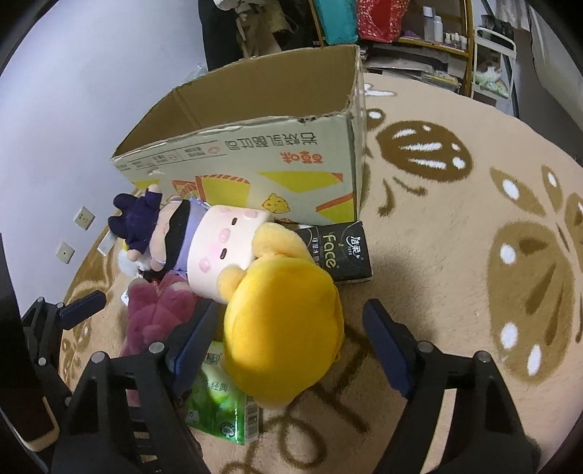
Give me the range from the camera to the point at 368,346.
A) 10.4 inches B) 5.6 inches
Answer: B)
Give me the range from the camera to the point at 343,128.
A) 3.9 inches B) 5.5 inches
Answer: A)
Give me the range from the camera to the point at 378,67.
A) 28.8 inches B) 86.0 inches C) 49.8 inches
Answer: A)
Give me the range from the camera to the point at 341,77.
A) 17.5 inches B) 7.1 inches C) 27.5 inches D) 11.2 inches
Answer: B)
